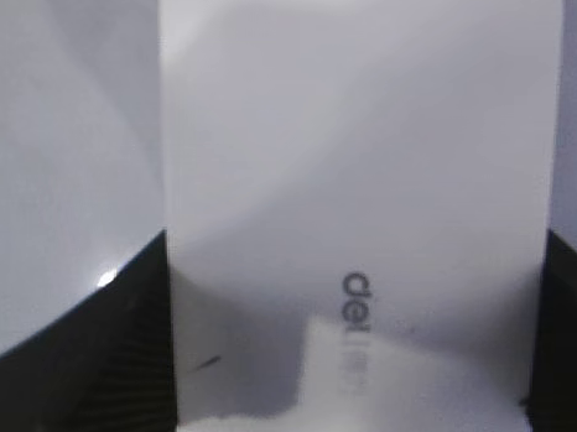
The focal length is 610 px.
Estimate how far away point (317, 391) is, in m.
0.100
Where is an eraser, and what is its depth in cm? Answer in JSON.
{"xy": [355, 167], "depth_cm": 9.3}
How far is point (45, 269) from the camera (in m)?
0.141
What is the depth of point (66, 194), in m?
0.136
